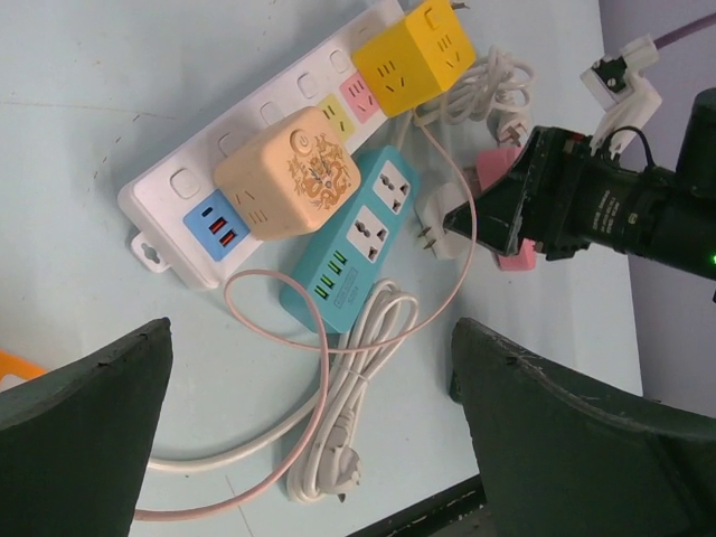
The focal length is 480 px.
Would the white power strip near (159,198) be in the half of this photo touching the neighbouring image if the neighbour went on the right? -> no
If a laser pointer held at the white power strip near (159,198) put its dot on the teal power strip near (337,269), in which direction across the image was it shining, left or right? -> right
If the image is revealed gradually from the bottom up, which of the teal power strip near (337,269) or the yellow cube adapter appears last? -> the yellow cube adapter
